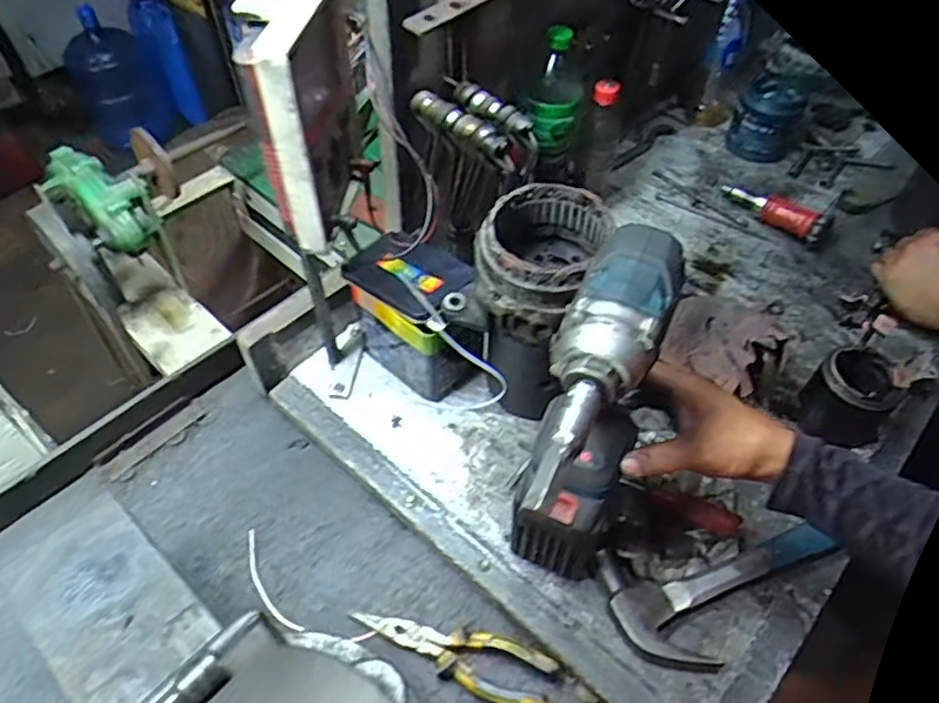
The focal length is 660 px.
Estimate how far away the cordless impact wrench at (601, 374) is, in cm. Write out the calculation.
Opposite edges: (644, 225), (537, 566)
True span across the line of sight ≈ 25.1 cm
Span in the image = √((644 − 537)² + (566 − 225)²) = 357 px
Distance from the camera = focal length × true span / span in the image = 660 × 25.1 / 357 = 46.4 cm
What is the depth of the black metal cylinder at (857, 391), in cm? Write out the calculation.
Opposite edges: (877, 351), (821, 439)
True span across the line of sight ≈ 10.9 cm
Span in the image = √((877 − 821)² + (439 − 351)²) = 104 px
Distance from the camera = focal length × true span / span in the image = 660 × 10.9 / 104 = 69.2 cm
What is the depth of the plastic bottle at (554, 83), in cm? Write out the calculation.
Opposite edges: (574, 32), (539, 150)
True span across the line of sight ≈ 14.1 cm
Span in the image = √((574 − 539)² + (150 − 32)²) = 123 px
Distance from the camera = focal length × true span / span in the image = 660 × 14.1 / 123 = 75.7 cm
